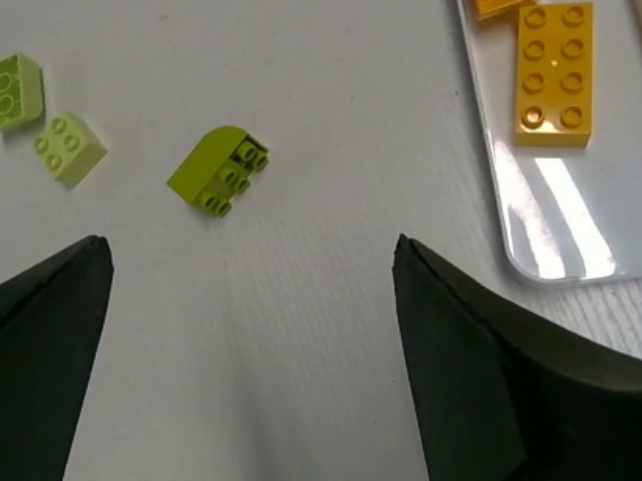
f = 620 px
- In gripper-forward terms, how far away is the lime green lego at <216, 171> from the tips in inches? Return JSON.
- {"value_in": 4.7}
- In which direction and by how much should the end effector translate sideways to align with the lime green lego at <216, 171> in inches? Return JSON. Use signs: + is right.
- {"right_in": -1.0}
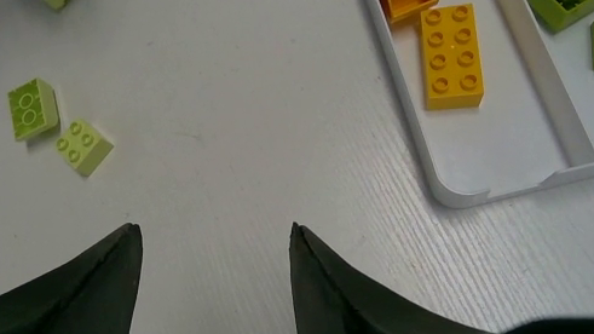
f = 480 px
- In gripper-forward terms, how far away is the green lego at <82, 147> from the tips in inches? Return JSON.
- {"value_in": 6.7}
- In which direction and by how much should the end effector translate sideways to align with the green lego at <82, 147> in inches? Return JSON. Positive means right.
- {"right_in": -4.4}
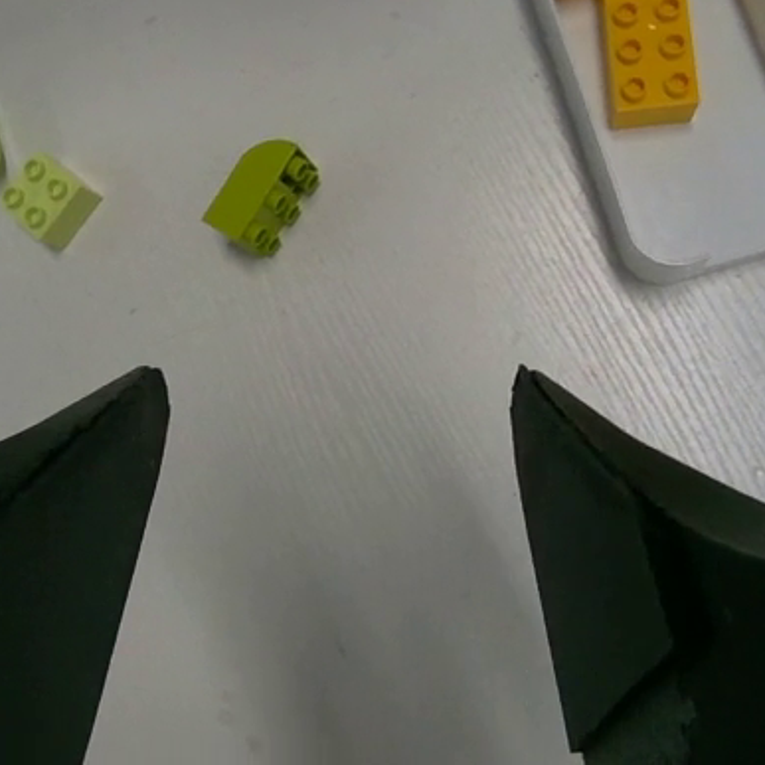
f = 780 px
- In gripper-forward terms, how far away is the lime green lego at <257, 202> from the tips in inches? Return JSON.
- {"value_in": 5.9}
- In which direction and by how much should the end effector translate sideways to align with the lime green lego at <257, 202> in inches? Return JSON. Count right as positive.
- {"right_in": -1.6}
